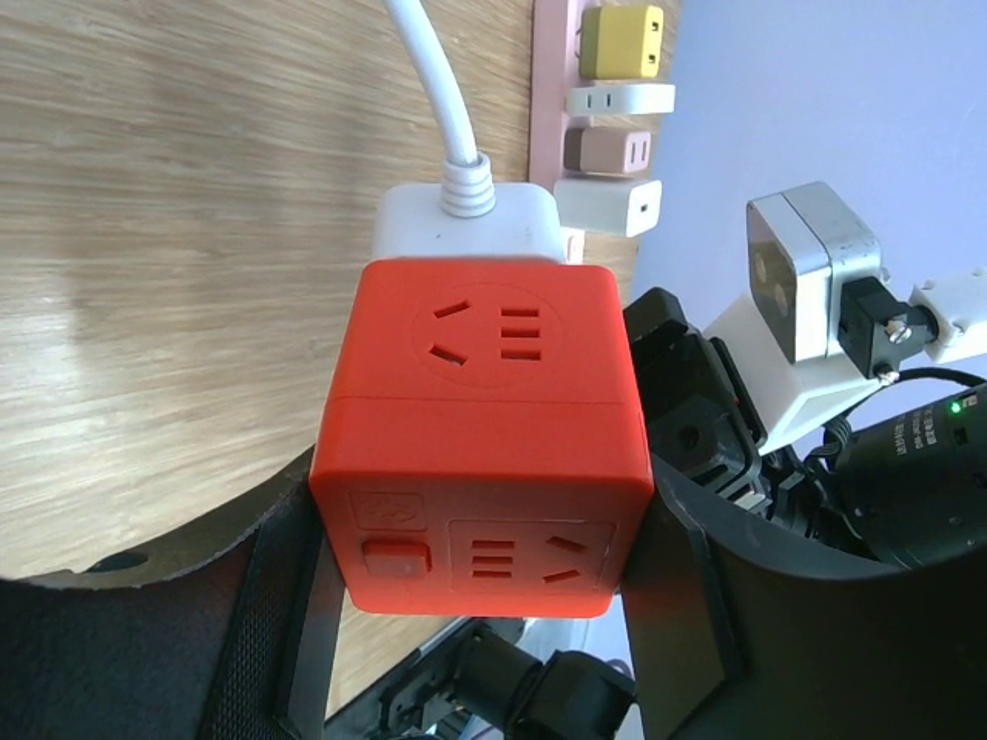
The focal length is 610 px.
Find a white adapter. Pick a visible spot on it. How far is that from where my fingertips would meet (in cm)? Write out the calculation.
Where the fingertips would meet: at (481, 447), depth ≈ 14.9 cm
White adapter: at (619, 207), depth ≈ 38.7 cm
Forward = object depth - fingertip depth = 38.7 - 14.9 = 23.8 cm
Right of the fingertips ≈ 8.3 cm
Down from the fingertips ≈ -12.4 cm
Straight-line distance = sqrt(forward^2 + right^2 + down^2) = sqrt(23.8^2 + 8.3^2 + (-12.4)^2) = 28.1 cm
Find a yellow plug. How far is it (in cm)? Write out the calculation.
Pixel: (622, 34)
Edges: (580, 42), (660, 42)
Size in pixels = 660 - 580 = 80 px
Physical size ≈ 5.0 cm
Distance from the camera = focal length * physical size / size in pixels = 610 * 5.0 / 80 = 38.1 cm
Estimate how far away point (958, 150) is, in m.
0.510
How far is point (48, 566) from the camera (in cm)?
22.4
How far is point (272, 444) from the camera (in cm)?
29.7
